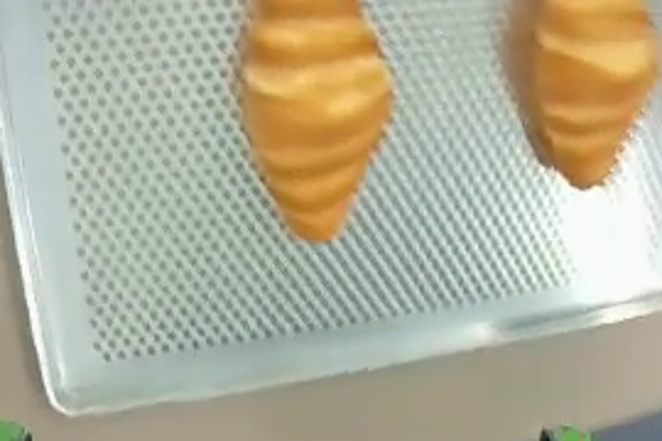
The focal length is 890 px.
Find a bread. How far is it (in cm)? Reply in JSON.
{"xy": [315, 74], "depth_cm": 39.5}
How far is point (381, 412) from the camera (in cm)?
53.0
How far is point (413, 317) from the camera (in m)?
0.506
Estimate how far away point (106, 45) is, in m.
0.411
